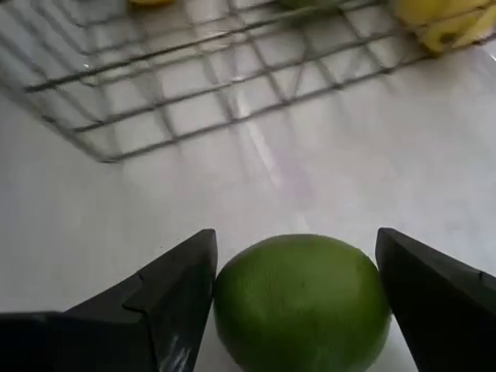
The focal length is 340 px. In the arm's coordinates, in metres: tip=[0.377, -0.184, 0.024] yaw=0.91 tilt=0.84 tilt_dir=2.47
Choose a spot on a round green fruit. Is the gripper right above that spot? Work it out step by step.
Round green fruit: pixel (304, 304)
Going straight down, the gripper lands at: (295, 244)
Gap right in the image ≈ 0.000 m
Gap up in the image ≈ -0.021 m
Image right, in the arm's axes = (cos(yaw), sin(yaw)) = (cos(0.91), sin(0.91)) = (0.614, 0.790)
Image up, in the arm's axes = (-sin(yaw), cos(yaw)) = (-0.790, 0.614)
Move = gap right × image right + gap up × image up = 0.000 × (0.614, 0.790) + (-0.021) × (-0.790, 0.614) = (0.017, -0.013) m
Target = tip + move = (0.377, -0.184) + (0.017, -0.013) = (0.394, -0.197) m
Distance to move = √(0.017² + (-0.013)²) = 0.021 m
Lined up (within 0.02 m)? 0.021 ≥ 0.02, so no
